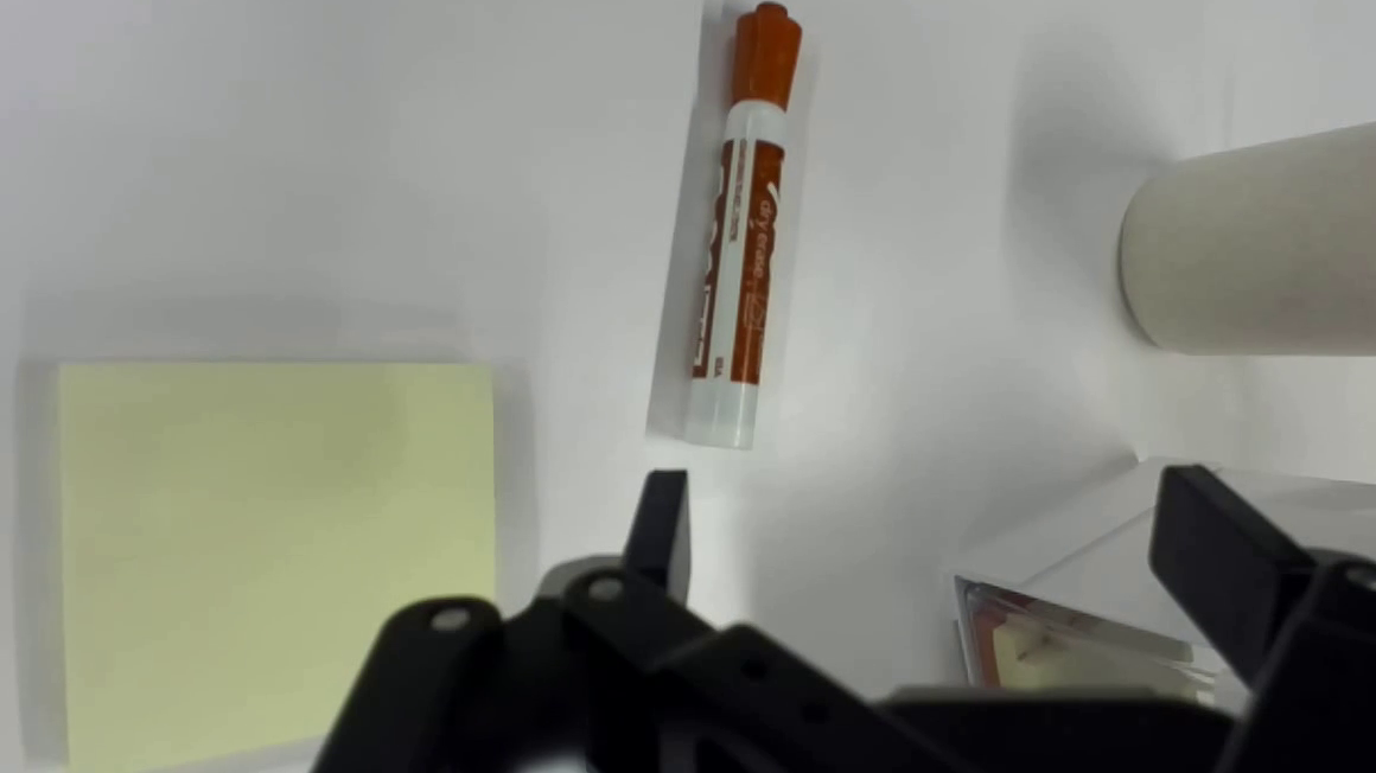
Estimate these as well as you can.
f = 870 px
> In the real world, how long is the marker at (766, 44)? Round it. Don't use digits.
Twelve centimetres
> Let me check the distance from the marker at (766, 44) to the cup at (1310, 246). Round it. Don't use digits.
Nineteen centimetres
> For the cup at (1310, 246) and the marker at (766, 44), which is farther from the camera?
The cup
